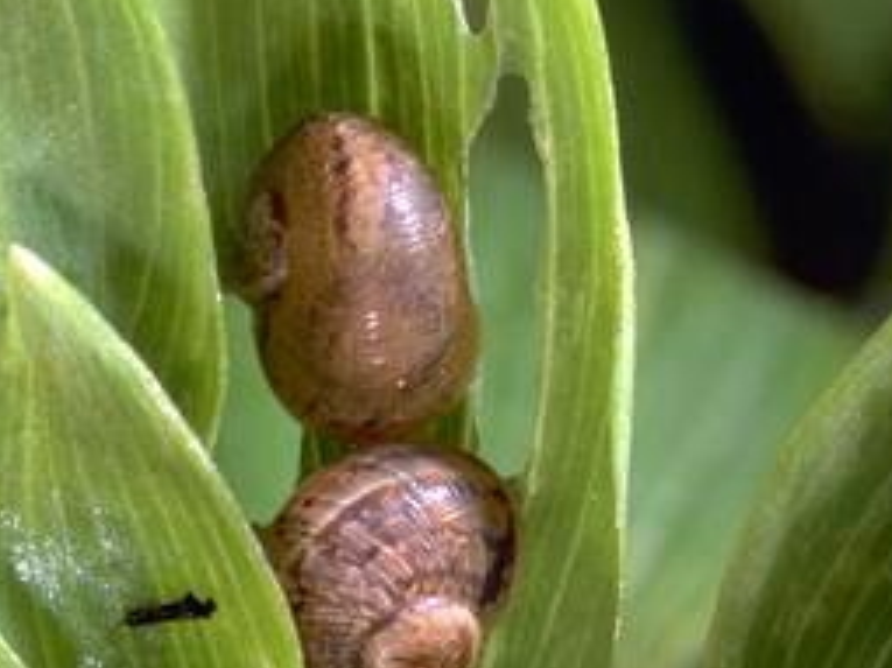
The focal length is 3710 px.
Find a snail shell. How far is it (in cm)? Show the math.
Location: (355, 281)
Edge pixels: (320, 117), (393, 435)
Size in the image = sqrt((393 - 320)^2 + (435 - 117)^2) = 326 px
Physical size ≈ 2.6 cm
Depth = focal length * physical size / size in the image = 3710 * 2.6 / 326 = 29.6 cm
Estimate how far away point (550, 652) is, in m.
0.307
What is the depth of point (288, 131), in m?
0.303
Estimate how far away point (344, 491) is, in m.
0.296
